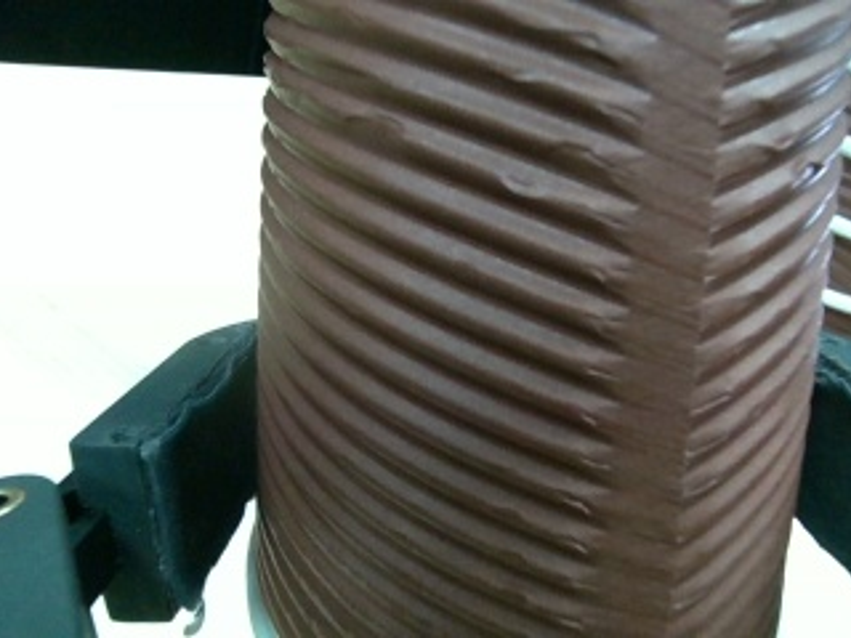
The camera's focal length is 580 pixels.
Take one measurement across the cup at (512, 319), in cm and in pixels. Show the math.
Physical size ≈ 6.3 cm
Edge pixels: (259, 319), (820, 319)
Apparent size = 820 - 259 = 561 px
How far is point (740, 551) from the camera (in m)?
0.061
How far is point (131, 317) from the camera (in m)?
0.251
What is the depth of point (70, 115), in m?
0.391
